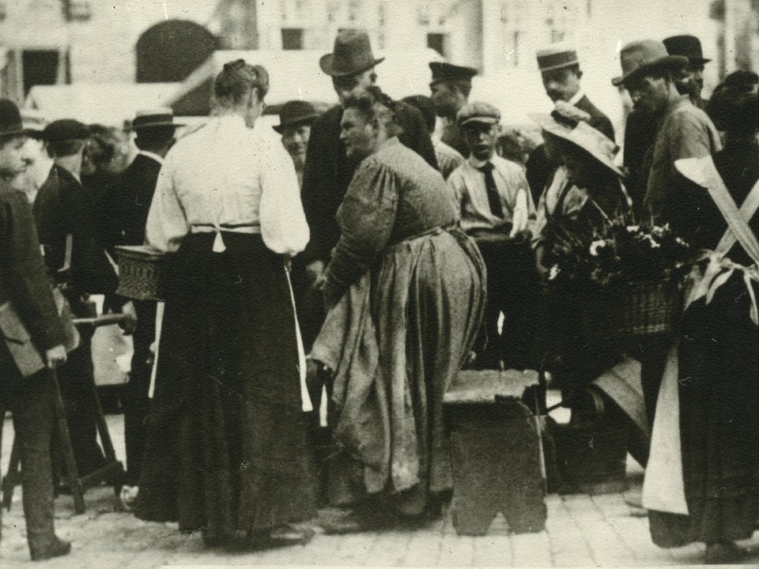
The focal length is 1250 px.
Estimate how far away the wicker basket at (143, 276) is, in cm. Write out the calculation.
Opposite edges: (140, 245), (140, 301)
Physical size ≈ 28.1 cm
Size in the image = 301 − 245 = 56 px
Distance from the camera = focal length × physical size ÷ size in the image = 1250 × 28.1 ÷ 56 = 627.2 cm
